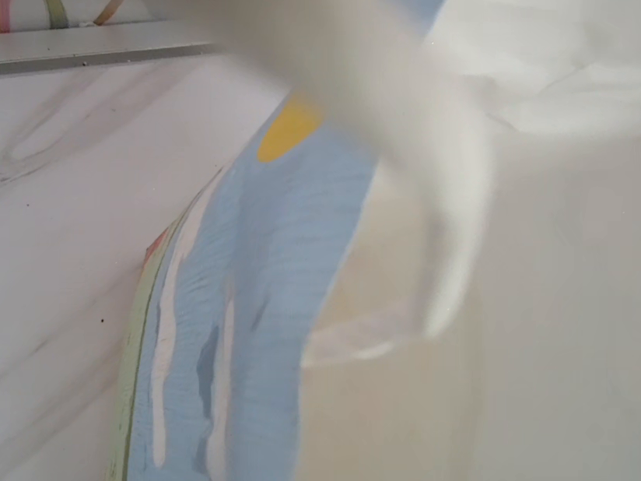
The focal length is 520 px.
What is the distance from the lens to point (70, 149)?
1.061 ft

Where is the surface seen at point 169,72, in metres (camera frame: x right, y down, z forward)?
(-0.110, -0.112, 0.371)

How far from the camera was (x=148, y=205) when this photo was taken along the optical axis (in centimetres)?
33.6

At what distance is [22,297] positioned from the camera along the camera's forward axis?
0.935ft

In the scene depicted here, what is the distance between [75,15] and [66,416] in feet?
0.86

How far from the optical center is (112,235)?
320 mm

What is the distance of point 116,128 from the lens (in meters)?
0.34

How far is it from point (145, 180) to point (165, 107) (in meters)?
0.05

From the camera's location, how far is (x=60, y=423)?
0.28m

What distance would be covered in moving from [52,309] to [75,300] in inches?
0.57

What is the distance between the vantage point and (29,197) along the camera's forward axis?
0.996 ft

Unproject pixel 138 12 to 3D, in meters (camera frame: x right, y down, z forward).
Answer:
(-0.139, -0.160, 0.386)

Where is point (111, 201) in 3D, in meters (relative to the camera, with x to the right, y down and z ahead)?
(-0.137, -0.024, 0.326)

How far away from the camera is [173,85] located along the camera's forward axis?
0.37 metres

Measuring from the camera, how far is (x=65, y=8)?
35.5cm

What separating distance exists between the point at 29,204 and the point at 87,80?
0.303ft
